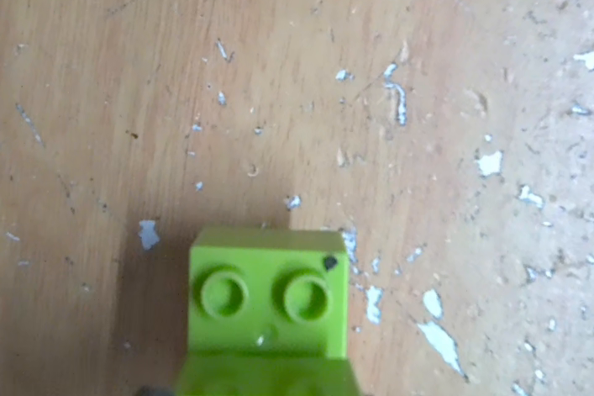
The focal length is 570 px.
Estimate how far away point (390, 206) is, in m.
0.15
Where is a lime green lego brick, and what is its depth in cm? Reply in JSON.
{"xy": [265, 278], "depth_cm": 10.0}
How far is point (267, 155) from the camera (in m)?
0.15
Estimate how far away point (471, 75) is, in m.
0.14
